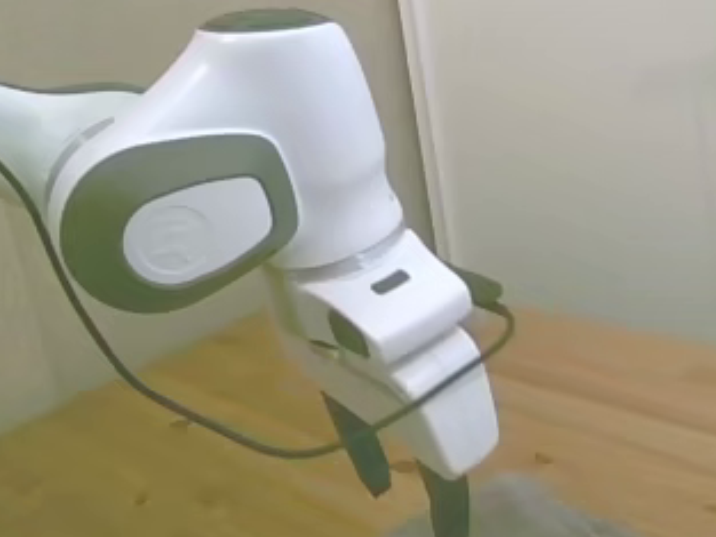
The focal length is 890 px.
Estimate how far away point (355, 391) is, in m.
0.538
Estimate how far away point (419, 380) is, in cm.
45.7
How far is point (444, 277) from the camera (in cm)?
48.2
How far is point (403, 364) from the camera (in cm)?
46.0
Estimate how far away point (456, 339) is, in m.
0.475
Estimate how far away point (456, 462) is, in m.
0.470
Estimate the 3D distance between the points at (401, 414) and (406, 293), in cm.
7.5
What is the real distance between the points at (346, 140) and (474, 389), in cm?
14.8
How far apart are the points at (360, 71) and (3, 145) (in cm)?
19.8
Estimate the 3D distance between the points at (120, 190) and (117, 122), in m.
0.046
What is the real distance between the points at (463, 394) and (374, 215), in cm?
10.6
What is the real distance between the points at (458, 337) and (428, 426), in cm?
4.8
